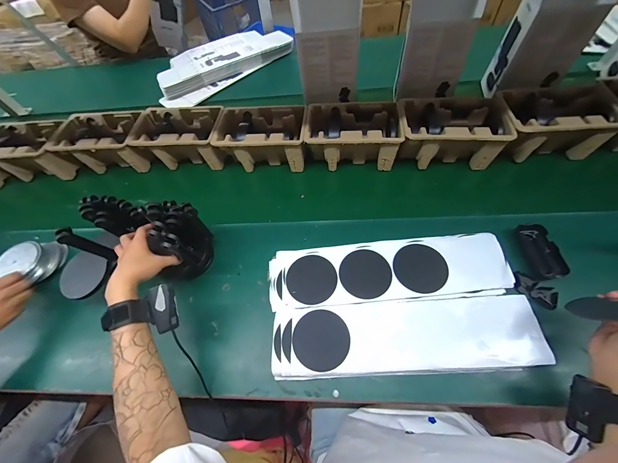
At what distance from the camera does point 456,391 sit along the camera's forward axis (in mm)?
422

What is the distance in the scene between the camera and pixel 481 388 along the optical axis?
42.4 cm

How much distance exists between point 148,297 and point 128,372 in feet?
0.324

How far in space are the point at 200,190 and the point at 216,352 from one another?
1.724 ft

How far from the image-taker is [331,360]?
42.4 cm

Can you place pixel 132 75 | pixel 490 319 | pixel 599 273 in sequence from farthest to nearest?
pixel 132 75 > pixel 599 273 > pixel 490 319

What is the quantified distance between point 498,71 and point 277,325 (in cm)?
87.6

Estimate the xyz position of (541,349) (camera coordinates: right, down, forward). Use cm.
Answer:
(36.3, 18.4, 41.1)

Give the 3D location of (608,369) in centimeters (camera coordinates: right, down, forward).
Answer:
(38.6, 17.8, 33.9)

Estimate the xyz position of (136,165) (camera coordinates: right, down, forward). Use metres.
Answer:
(-0.477, -0.184, 0.728)

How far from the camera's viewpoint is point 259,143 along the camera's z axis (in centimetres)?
62.4

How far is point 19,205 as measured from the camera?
0.839 m

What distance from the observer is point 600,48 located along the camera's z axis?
0.818 metres

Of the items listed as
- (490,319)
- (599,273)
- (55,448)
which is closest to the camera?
(490,319)

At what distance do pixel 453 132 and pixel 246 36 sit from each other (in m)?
0.963

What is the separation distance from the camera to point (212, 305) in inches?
20.76

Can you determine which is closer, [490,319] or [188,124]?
[490,319]

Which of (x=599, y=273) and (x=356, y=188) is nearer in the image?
(x=599, y=273)

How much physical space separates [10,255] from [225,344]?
1.748 feet

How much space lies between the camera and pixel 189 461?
28.1cm

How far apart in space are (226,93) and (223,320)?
77.0cm

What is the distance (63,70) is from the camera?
3.623 ft

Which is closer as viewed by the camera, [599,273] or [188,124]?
[599,273]
